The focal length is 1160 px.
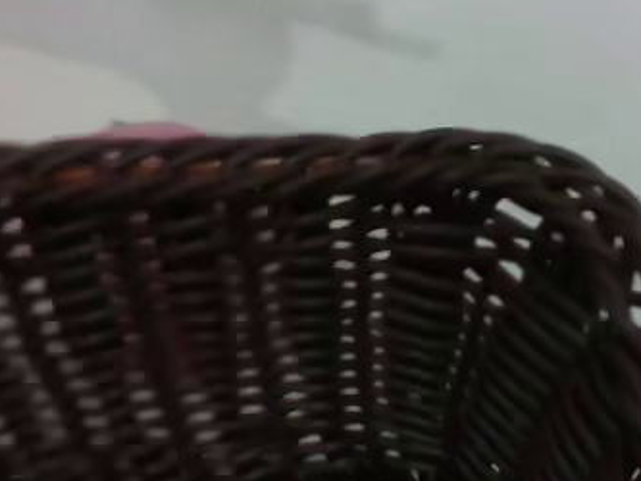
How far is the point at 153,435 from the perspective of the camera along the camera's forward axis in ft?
1.009

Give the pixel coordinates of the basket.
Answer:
(287, 160)

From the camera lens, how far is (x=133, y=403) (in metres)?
0.298

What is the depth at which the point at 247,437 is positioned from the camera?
0.315 m

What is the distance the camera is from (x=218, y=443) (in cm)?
31.3

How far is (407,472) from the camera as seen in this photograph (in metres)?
0.329
